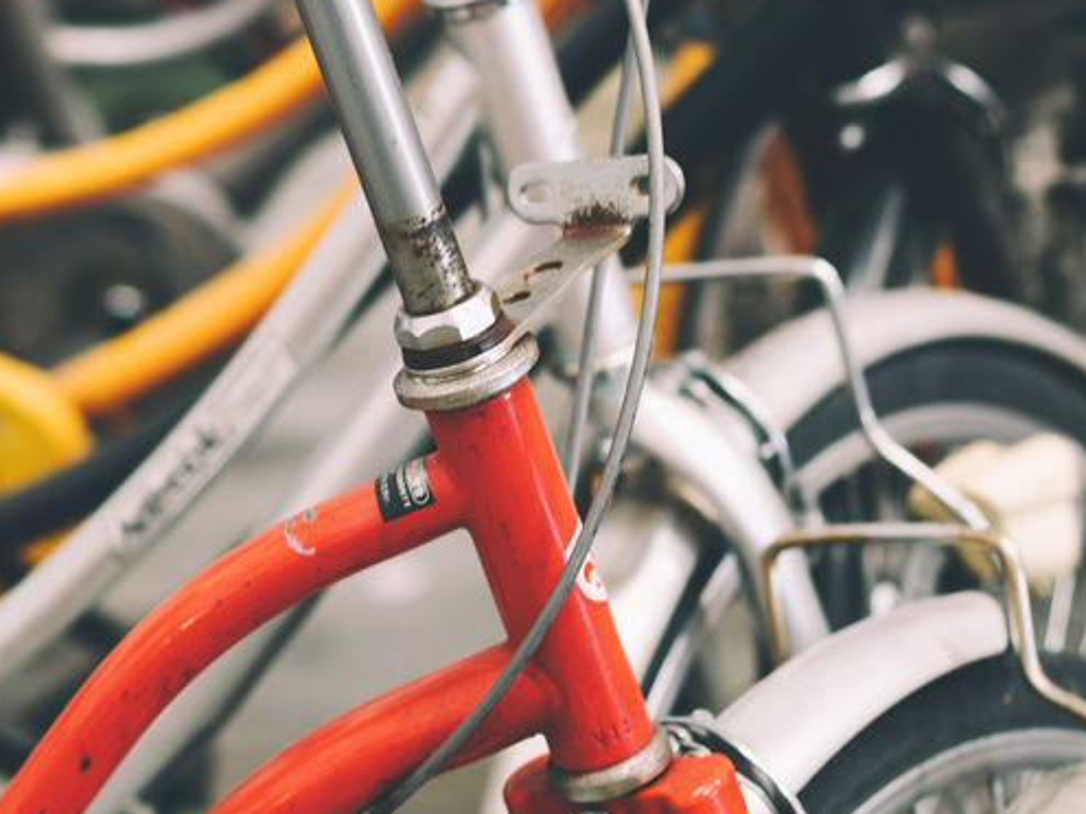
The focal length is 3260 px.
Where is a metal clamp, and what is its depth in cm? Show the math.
Position in the image: (581, 219)
Edge pixels: (502, 296), (671, 158)
Span in pixels = √((671 - 502)² + (296 - 158)²) = 218 px
Actual span ≈ 6.5 cm
Depth = focal length · actual span / span in pixels = 3260 · 6.5 / 218 = 97.2 cm
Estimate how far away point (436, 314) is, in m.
0.962
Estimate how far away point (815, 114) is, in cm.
137.0
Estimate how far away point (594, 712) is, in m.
0.994
